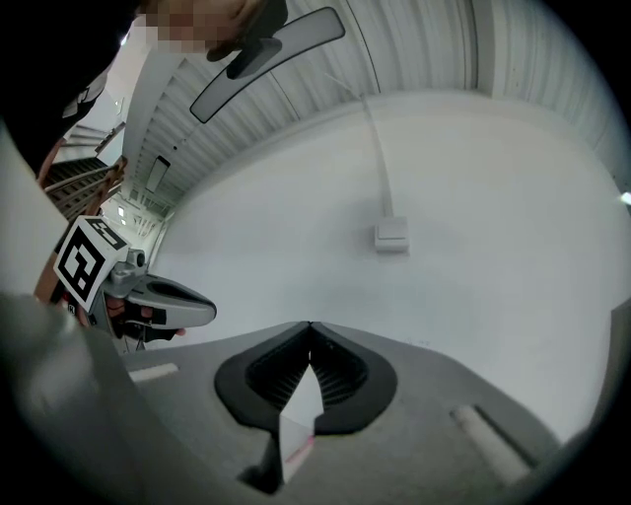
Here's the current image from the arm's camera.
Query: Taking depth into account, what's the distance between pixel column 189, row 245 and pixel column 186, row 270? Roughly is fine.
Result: 26 centimeters.
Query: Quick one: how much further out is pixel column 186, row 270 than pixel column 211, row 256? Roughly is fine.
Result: 12 centimeters.
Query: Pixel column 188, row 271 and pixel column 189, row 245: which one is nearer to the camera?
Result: Pixel column 188, row 271.
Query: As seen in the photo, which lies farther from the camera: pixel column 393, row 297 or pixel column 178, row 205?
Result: Pixel column 178, row 205.
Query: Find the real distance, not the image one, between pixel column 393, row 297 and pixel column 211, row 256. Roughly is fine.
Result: 92 centimeters.
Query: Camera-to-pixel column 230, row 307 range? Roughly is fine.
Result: 56 centimeters.
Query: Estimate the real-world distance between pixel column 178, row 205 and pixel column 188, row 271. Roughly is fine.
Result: 212 centimeters.
